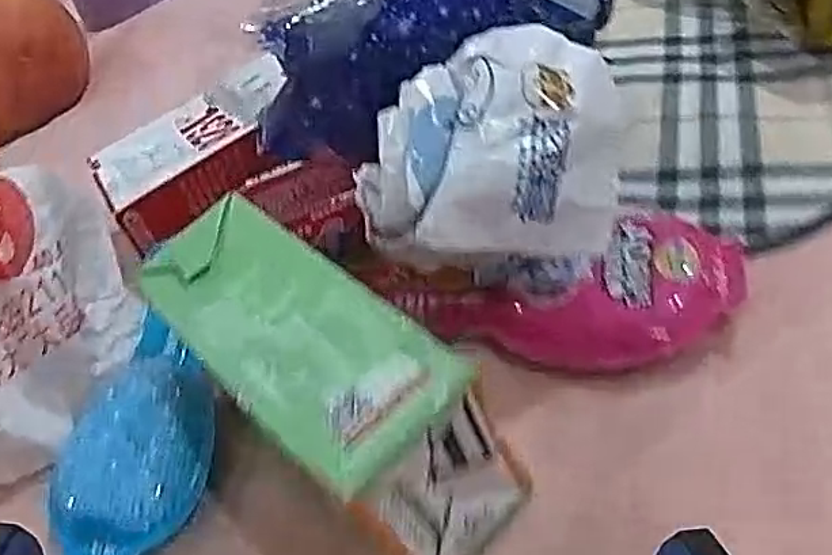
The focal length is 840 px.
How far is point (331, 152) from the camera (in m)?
0.206
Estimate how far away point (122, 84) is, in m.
0.395
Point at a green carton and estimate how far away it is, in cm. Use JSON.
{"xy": [320, 360], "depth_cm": 15.4}
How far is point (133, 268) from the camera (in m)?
0.278
